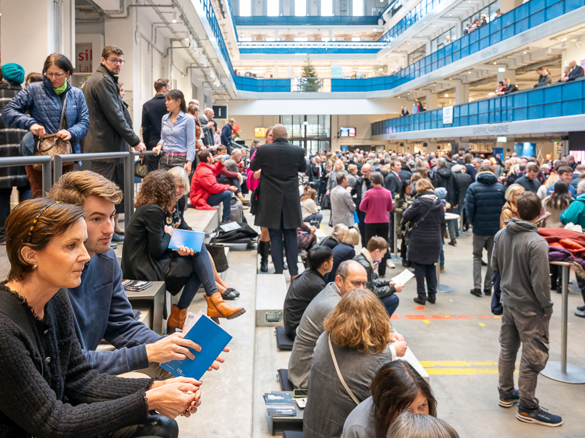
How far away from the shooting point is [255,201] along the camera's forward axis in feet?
23.2

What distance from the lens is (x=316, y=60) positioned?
139 feet

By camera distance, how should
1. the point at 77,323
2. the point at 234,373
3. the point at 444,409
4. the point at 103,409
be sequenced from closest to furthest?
the point at 103,409, the point at 77,323, the point at 234,373, the point at 444,409

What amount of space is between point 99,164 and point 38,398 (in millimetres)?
3738

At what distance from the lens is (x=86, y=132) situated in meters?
4.41

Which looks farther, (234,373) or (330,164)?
(330,164)

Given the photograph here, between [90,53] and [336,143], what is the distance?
3340cm

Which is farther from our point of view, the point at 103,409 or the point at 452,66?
the point at 452,66

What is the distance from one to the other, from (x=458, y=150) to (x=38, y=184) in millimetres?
26438

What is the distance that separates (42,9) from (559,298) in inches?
372

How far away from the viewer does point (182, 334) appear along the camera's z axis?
7.60 ft

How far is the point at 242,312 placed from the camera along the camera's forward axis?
183 inches

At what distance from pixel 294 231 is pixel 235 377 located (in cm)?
299

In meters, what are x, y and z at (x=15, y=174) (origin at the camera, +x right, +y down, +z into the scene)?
(-2.27, -0.37, 4.18)

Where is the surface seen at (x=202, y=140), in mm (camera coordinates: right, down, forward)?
(-1873, -1626, 10662)

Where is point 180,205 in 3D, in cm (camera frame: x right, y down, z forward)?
(-133, -16, 610)

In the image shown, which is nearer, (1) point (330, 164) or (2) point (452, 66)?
(1) point (330, 164)

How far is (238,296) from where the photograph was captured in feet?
19.6

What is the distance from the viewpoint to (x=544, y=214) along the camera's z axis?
8269mm

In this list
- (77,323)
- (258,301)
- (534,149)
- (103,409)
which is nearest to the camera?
(103,409)

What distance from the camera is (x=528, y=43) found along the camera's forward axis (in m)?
19.1

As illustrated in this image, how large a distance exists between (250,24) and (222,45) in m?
24.0

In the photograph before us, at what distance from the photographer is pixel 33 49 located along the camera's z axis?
26.4 feet
